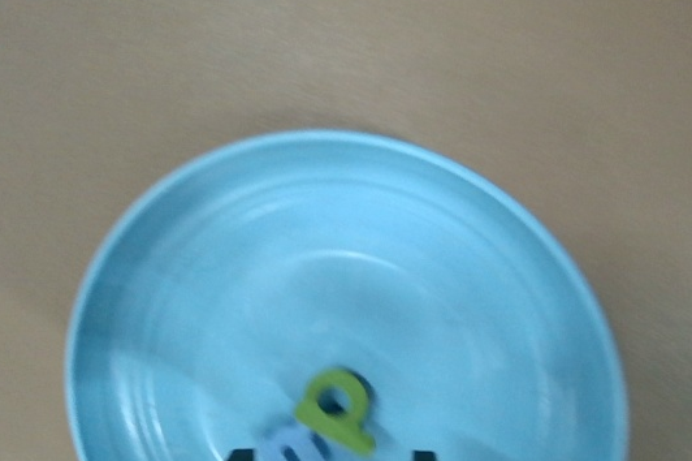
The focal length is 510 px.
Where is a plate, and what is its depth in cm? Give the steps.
Location: (465, 300)
Edges: (78, 452), (588, 286)
Size in pixels = √((588 - 78)² + (452 - 286)²) = 536 px
True size ≈ 19.6 cm
Distance from the camera = focal length · true size / size in pixels = 510 · 19.6 / 536 = 18.6 cm
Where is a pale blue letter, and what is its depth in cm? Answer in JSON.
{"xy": [290, 456], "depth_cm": 20.4}
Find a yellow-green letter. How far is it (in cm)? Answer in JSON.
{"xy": [337, 410], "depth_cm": 19.5}
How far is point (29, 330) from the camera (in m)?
0.221
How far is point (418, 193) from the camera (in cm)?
16.5
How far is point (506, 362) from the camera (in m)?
0.177
